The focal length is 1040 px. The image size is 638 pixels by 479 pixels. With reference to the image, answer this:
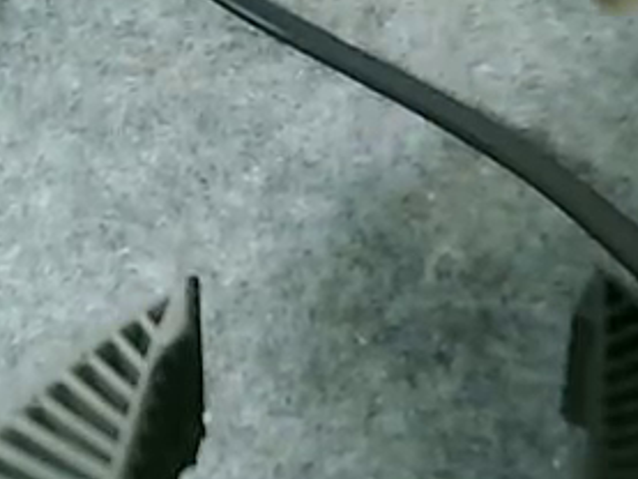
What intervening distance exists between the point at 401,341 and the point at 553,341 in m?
0.021

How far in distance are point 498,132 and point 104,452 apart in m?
0.078

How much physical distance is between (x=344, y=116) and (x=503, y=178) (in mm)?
27

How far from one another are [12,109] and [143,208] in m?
0.035

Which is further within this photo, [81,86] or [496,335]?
[81,86]

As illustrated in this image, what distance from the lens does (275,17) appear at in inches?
6.55

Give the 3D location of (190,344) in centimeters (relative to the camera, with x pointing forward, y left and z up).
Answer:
(12.0, 1.5, -1.2)

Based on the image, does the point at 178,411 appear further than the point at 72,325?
No

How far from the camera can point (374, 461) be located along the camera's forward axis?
0.491 ft

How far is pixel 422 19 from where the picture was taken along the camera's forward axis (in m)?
0.163

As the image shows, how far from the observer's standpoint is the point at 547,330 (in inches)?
5.74

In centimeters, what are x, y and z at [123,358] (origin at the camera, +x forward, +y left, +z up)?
(11.2, 2.1, -1.2)

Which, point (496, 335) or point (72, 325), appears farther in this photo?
point (72, 325)

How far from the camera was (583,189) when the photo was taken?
139 millimetres

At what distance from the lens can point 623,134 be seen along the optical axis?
0.149 m

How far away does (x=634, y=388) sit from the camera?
0.345ft

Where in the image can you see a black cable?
(429,116)

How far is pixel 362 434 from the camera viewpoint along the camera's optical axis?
0.151m
